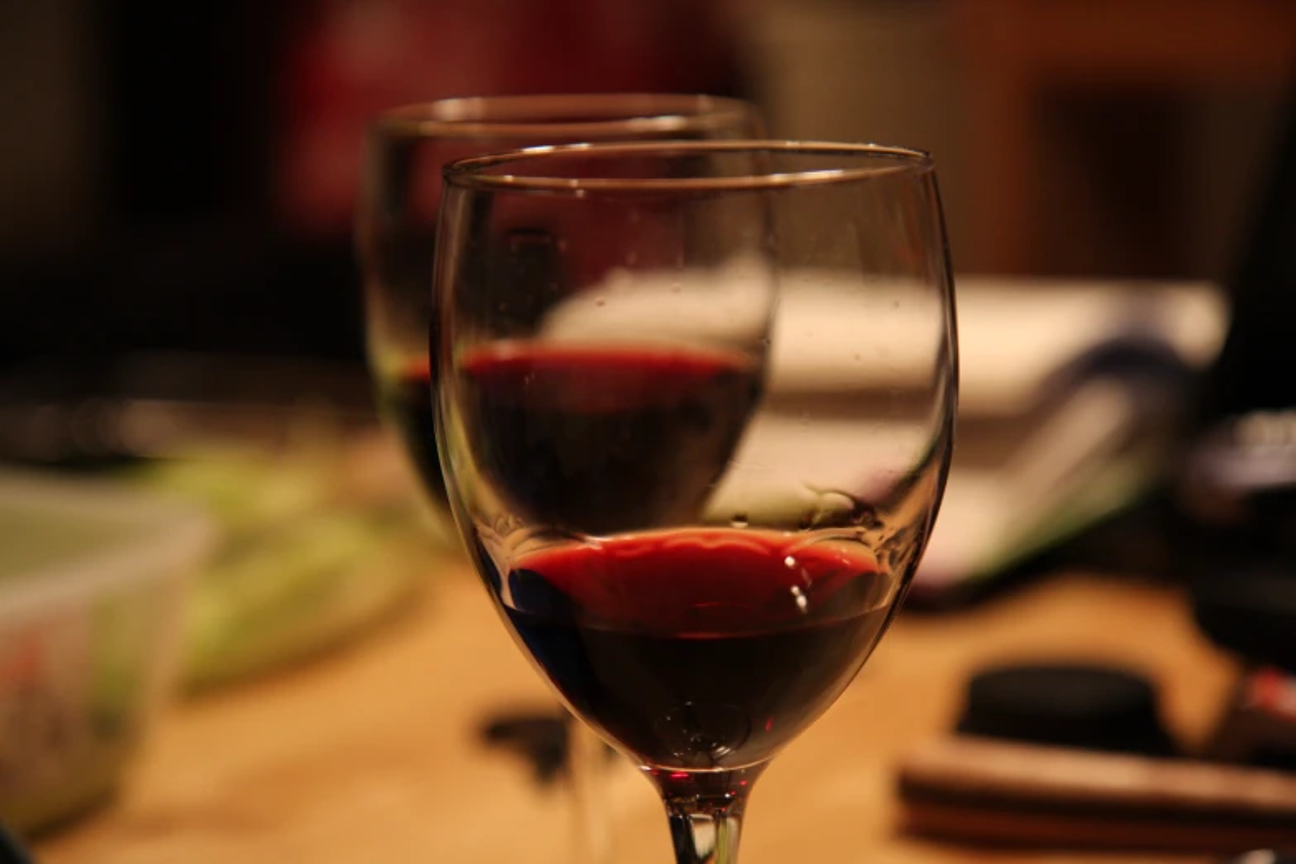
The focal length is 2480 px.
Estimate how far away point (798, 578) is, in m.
0.369
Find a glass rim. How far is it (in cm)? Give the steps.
Position in the image: (740, 182)
Edges: (442, 172), (932, 159)
Apparent span = sqrt((932 - 442)**2 + (172 - 159)**2) = 490 px
Physical span ~ 7.3 cm
Distance = focal length * physical span / apparent span = 2480 * 7.3 / 490 = 36.9 cm
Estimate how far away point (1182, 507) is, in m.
0.672
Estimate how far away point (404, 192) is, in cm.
48.3
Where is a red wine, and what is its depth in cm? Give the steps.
Position in the image: (699, 634)
Edges: (517, 634), (881, 634)
Apparent span = 881 - 517 = 364 px
Physical span ~ 5.4 cm
Distance = focal length * physical span / apparent span = 2480 * 5.4 / 364 = 36.8 cm
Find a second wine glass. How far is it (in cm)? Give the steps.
Position in the image: (419, 201)
Edges: (366, 343), (588, 95)
Apparent span = sqrt((588 - 366)**2 + (343 - 95)**2) = 333 px
Physical span ~ 6.5 cm
Distance = focal length * physical span / apparent span = 2480 * 6.5 / 333 = 48.4 cm
